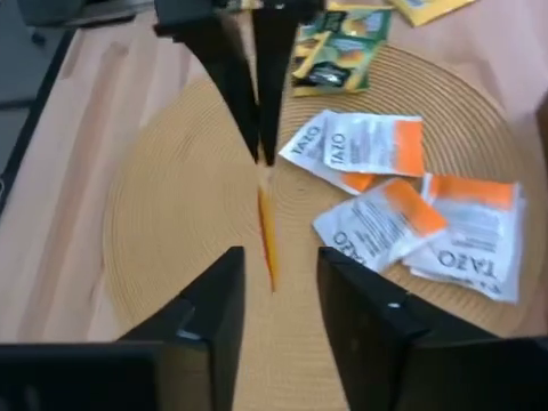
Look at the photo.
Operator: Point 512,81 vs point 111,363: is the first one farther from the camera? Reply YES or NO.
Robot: YES.
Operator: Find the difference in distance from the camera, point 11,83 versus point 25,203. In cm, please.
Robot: Point 11,83 sits 150.5 centimetres further back.
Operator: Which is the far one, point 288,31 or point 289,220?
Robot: Point 289,220 is farther.
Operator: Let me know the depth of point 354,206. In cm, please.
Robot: 30.4 centimetres, roughly.
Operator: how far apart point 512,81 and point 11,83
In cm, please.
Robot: approx 228.7 centimetres
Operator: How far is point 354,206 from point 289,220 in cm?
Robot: Looks like 5.4 centimetres.
